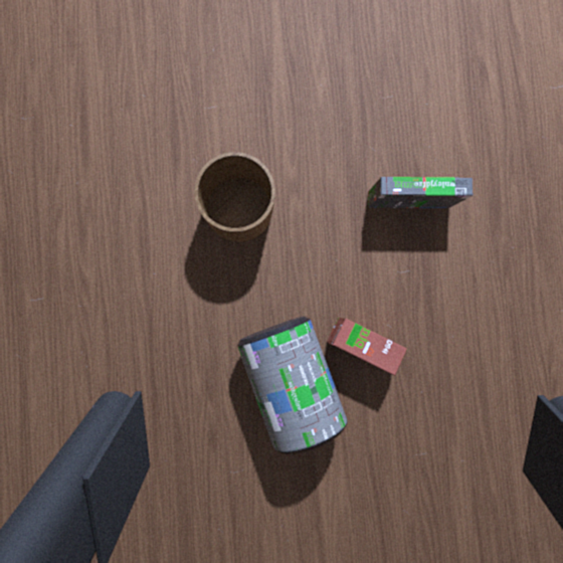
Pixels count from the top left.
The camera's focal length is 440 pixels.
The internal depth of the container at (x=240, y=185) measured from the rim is 0.07 meters.
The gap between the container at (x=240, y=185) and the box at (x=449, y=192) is 0.10 meters.
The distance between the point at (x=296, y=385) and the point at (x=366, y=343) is 0.08 meters.
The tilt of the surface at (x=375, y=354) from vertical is 90°.
